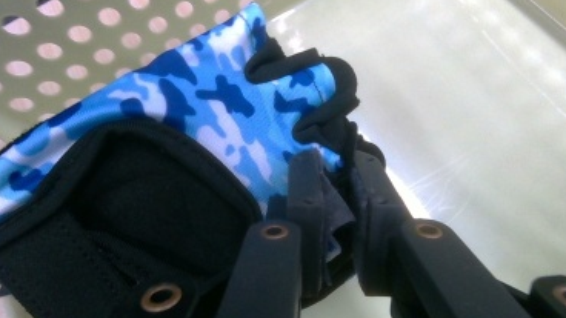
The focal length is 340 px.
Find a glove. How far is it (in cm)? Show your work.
Position in the image: (122, 197)
Opposite edges: (31, 310), (285, 57)
Span in pixels = √((285 − 31)² + (310 − 57)²) = 359 px
Real span ≈ 8.4 cm
Depth = focal length × real span / span in pixels = 340 × 8.4 / 359 = 8.0 cm
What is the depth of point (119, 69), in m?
0.173
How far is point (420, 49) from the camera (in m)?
0.183
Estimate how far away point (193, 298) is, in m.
0.052
